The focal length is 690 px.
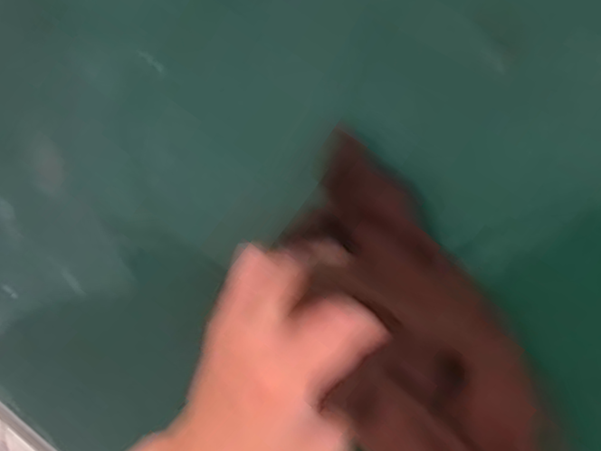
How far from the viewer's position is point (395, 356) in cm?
31.0

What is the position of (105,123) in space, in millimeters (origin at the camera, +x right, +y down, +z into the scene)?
(-130, -68, 447)

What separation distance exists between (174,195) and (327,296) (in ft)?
0.823

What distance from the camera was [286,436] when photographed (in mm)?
330

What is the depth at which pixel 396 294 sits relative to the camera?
0.318 meters

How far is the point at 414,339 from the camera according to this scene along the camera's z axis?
310 mm

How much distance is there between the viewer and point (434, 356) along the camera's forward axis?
0.312 metres

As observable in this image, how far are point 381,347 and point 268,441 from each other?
74 millimetres

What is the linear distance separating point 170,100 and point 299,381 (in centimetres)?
23.6

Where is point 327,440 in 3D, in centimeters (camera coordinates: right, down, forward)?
(1.1, 10.0, 33.3)

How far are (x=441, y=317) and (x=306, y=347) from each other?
5.9 cm

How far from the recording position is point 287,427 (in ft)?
1.077

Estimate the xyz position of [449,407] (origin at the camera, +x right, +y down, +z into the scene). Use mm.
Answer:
(62, 79, 319)

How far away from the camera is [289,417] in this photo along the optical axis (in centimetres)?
32.7

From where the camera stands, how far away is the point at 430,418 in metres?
0.320

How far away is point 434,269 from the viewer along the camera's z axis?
32.7 centimetres
